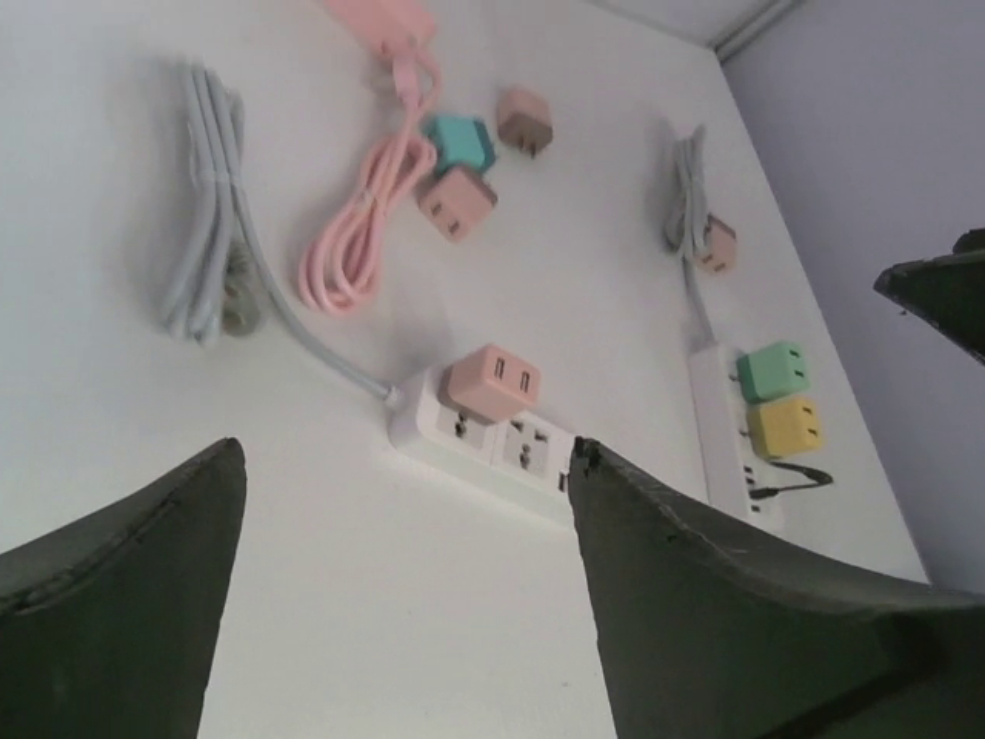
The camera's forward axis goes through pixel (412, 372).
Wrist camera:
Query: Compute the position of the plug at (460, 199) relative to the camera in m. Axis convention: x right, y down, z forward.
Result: [0.034, -0.122, 0.469]
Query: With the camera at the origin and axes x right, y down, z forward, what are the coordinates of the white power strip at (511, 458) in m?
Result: [0.060, 0.053, 0.404]
